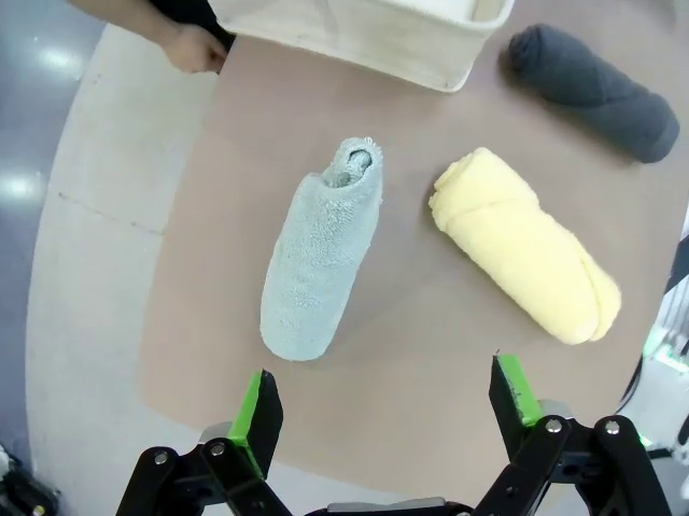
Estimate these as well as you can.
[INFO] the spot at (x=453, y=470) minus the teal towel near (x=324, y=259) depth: 17.3 centimetres.
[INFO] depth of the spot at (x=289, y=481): 133.5 centimetres.
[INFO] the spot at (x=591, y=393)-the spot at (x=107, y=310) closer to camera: The spot at (x=591, y=393).
